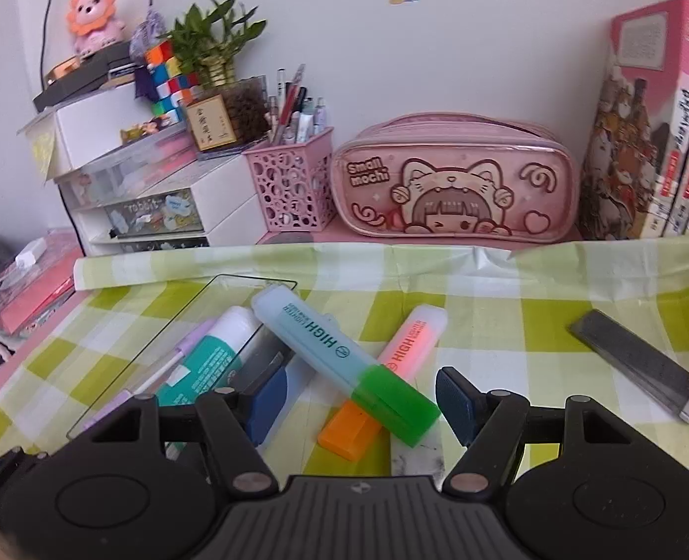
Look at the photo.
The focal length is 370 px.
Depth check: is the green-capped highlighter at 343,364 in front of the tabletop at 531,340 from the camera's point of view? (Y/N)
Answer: Y
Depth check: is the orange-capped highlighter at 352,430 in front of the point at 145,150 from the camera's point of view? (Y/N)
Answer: Y
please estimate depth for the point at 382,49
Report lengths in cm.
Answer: 32.7 centimetres
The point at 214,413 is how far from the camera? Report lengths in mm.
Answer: 82 millimetres
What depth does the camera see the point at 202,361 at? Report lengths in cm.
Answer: 19.0 centimetres
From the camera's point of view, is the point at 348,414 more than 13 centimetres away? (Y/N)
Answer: Y
